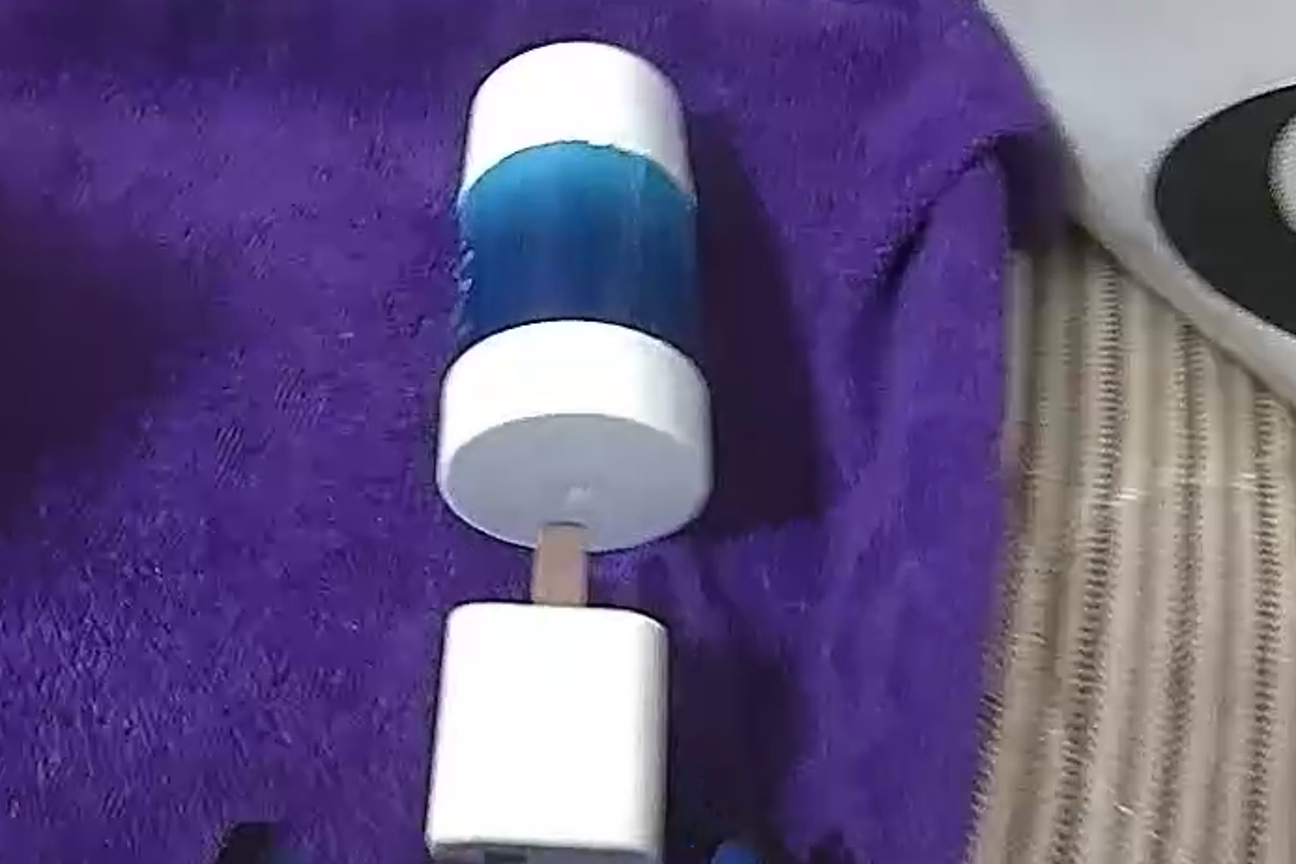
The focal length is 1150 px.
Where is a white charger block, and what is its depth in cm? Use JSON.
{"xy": [552, 739], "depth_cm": 12.6}
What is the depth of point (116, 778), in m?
0.15
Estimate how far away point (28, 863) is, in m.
0.15
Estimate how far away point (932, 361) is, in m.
0.15
